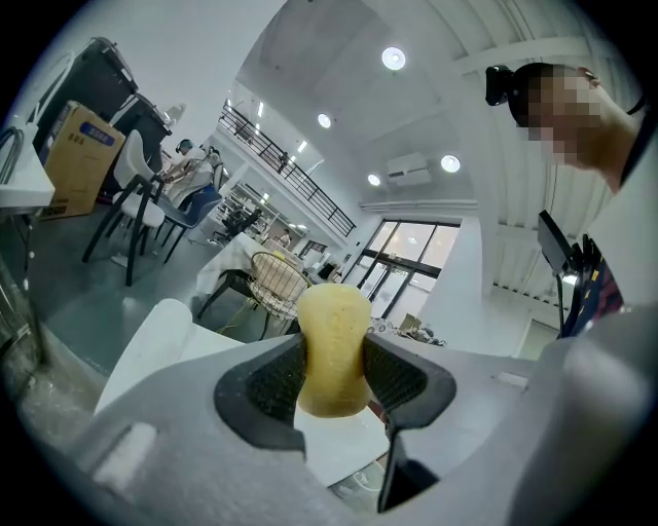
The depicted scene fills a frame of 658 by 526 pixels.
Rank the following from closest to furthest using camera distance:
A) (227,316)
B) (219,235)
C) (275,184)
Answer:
(227,316) < (219,235) < (275,184)

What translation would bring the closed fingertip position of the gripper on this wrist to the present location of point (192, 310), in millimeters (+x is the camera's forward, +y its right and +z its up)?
(766, -1016, -321)

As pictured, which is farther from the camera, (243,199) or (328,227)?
(328,227)

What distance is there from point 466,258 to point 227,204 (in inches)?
274.77

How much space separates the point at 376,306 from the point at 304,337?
5044 mm

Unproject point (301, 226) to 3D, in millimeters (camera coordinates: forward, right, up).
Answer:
(6210, -1217, 1357)

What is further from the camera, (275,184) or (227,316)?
(275,184)

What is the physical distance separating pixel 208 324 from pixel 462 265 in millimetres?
4584

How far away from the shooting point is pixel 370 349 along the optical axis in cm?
8.3

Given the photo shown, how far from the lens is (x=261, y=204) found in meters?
5.117

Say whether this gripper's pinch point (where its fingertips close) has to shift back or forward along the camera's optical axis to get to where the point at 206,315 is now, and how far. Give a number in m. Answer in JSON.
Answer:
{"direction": "forward", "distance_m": 0.840}

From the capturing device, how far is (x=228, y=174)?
453.0cm

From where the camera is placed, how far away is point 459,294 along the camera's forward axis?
9.312ft

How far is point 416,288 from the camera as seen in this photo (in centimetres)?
408.4

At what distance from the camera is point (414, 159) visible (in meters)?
3.800

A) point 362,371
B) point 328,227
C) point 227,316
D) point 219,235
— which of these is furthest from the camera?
point 328,227

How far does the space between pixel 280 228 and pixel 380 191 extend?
4324 mm

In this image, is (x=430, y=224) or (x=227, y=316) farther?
(x=430, y=224)

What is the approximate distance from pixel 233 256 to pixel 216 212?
4.626m

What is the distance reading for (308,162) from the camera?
5.721 metres

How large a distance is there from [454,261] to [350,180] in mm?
5109

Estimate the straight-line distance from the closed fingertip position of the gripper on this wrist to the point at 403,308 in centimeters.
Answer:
460.9

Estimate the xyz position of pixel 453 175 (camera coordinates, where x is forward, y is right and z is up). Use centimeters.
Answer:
(352.1, 359.6, 248.6)

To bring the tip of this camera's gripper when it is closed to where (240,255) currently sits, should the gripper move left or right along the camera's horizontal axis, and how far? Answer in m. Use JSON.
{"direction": "left", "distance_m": 0.592}

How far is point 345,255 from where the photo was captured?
20.599 ft

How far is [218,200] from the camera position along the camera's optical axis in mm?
1179

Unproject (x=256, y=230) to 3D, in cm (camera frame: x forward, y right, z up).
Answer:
(486.4, -251.4, 97.2)
